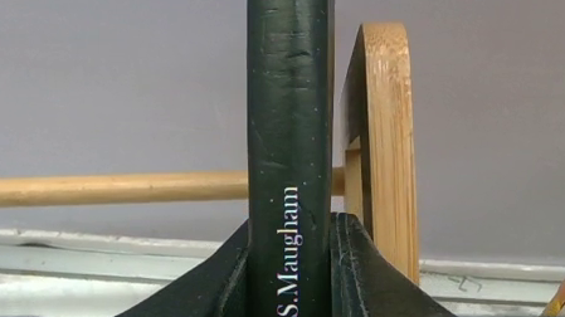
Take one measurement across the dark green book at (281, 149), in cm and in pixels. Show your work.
Real size ≈ 1.7 cm
Edges: (248, 149), (329, 149)
Size in pixels = 329 - 248 = 81 px
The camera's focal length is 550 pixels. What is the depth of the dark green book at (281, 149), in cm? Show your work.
Distance from the camera = focal length × real size / size in pixels = 550 × 1.7 / 81 = 11.5 cm
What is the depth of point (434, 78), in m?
0.29
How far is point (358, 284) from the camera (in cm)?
9.2
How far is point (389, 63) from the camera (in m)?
0.14
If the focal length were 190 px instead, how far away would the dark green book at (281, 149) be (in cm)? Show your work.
Distance from the camera = focal length × real size / size in pixels = 190 × 1.7 / 81 = 4.0 cm
